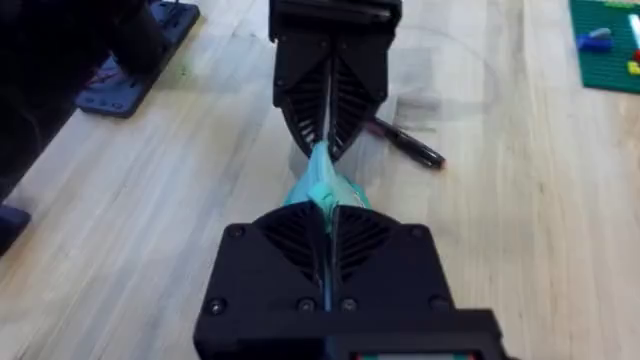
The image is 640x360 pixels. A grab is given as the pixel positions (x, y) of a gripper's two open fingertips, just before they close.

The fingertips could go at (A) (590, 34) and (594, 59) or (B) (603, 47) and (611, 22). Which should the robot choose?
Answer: A

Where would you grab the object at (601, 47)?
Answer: [[568, 47], [621, 47]]

